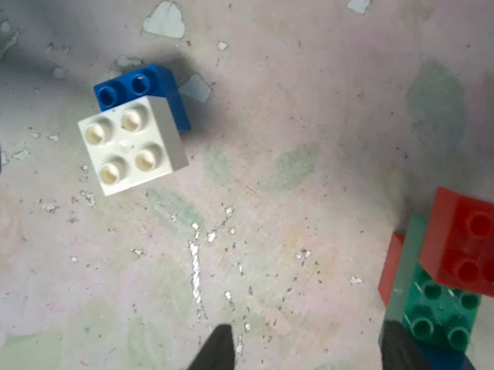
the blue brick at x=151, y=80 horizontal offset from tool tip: Left: 71 mm.
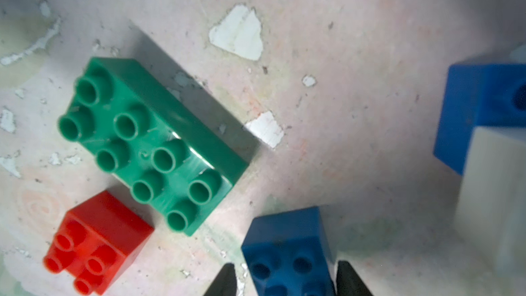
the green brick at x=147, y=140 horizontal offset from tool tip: Left: 50 mm.
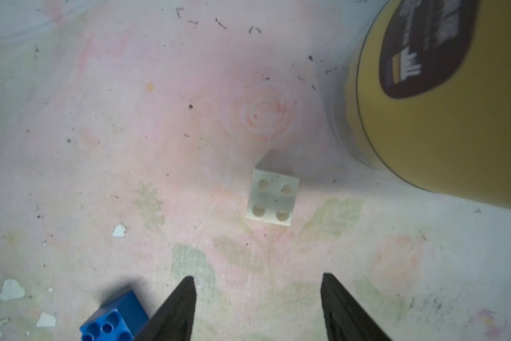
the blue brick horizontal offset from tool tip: Left: 98 mm.
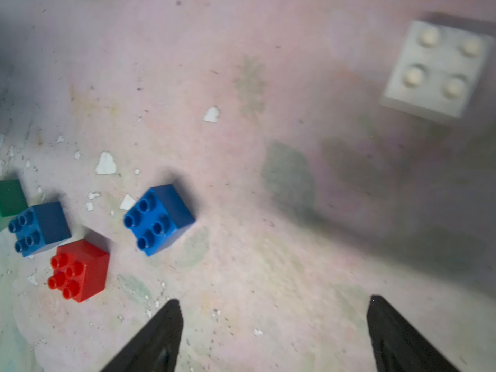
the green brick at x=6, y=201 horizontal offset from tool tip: Left: 233 mm.
